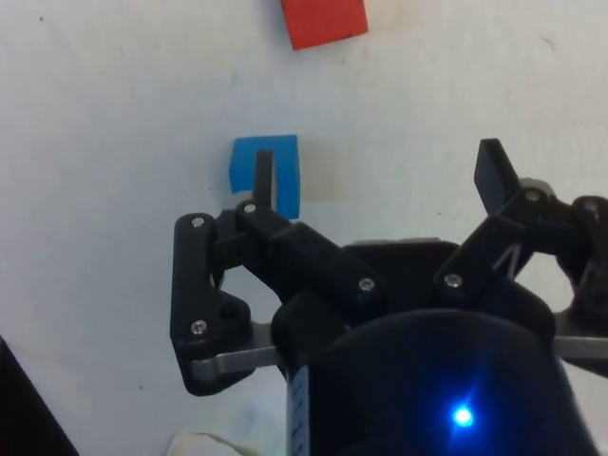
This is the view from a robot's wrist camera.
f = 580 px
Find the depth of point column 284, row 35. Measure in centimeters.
41.6 centimeters
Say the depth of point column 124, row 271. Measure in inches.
21.7 inches
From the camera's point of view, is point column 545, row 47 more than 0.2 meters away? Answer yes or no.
Yes
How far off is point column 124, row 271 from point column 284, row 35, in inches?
10.7 inches
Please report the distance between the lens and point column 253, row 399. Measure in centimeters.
66.0 centimeters
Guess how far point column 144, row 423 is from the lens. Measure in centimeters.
69.2 centimeters
